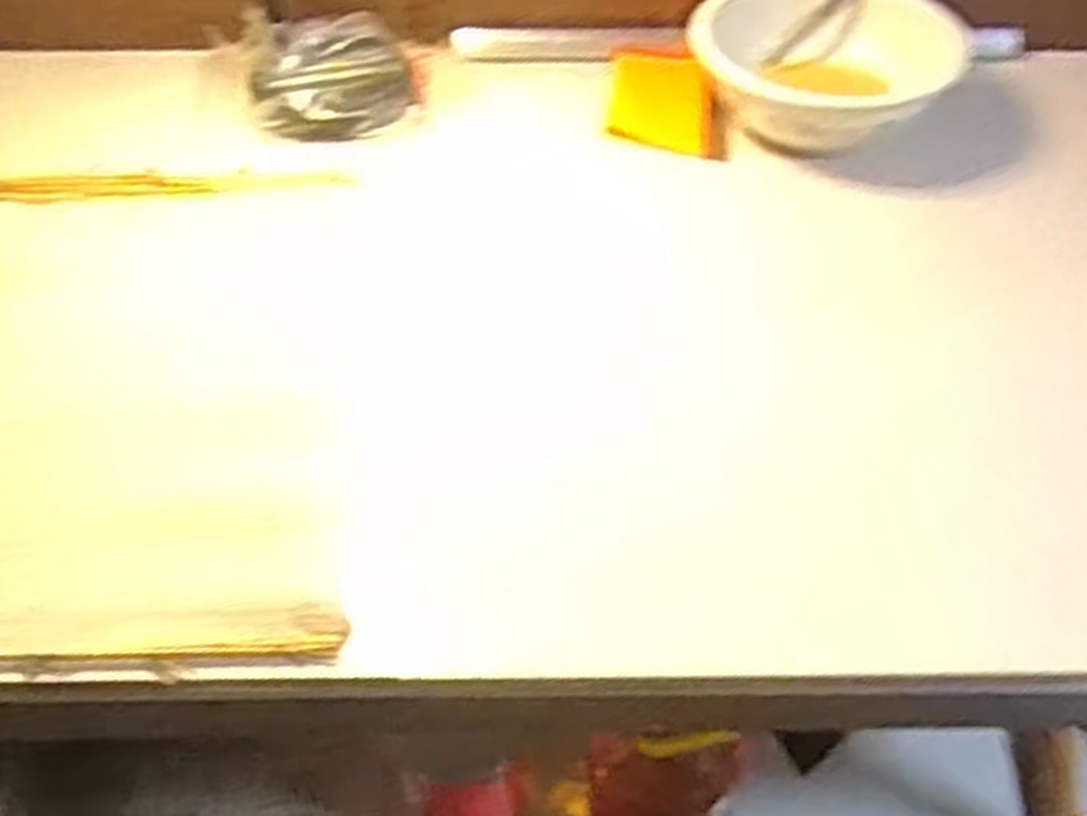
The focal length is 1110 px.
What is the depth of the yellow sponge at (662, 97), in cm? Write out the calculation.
Opposite edges: (607, 103), (716, 104)
Actual span ~ 10.9 cm
Apparent span = sqrt((716 - 607)**2 + (104 - 103)**2) = 109 px
Distance = focal length * actual span / apparent span = 1110 * 10.9 / 109 = 111.0 cm
